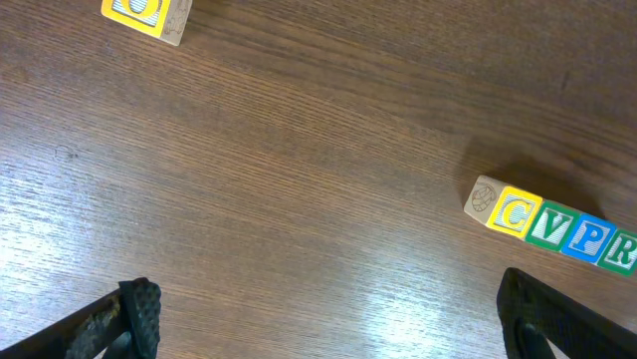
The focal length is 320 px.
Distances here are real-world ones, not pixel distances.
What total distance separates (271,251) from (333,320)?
0.251 feet

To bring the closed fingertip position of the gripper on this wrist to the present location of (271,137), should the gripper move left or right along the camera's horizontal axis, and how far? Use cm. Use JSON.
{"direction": "left", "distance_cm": 3.1}

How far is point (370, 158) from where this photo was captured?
0.732ft

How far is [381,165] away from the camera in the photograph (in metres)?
0.225

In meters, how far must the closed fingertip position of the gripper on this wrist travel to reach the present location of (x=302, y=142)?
0.136

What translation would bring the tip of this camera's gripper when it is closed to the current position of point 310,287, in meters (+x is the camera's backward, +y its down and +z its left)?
(-0.149, 0.047, 0.006)

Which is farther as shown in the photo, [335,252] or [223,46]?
[335,252]

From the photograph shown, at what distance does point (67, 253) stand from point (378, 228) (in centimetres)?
22.1

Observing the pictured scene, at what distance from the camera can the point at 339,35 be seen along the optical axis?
8.13 inches

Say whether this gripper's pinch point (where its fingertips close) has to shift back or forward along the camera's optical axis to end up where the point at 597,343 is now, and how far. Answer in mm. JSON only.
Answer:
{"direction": "back", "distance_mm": 34}

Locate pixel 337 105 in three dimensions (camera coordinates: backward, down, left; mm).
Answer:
(-213, -49, -13)

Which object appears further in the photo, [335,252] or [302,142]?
[335,252]

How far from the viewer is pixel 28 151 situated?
0.674 ft

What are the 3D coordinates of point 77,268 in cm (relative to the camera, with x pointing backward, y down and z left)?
(-22.7, 6.3, 17.1)

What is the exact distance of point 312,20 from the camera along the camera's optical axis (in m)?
0.205

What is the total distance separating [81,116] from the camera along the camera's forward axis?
0.203 m

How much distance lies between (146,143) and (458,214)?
22.4 cm

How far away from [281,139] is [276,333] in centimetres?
15.2

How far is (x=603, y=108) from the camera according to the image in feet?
0.763

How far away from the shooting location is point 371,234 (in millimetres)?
238

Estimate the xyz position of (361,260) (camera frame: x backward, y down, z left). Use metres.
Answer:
(-0.242, 0.060, -0.032)

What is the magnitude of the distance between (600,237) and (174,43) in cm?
30.4

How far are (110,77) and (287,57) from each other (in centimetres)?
11.0

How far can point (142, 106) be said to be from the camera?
20.5cm

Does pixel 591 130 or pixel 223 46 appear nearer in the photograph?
pixel 223 46
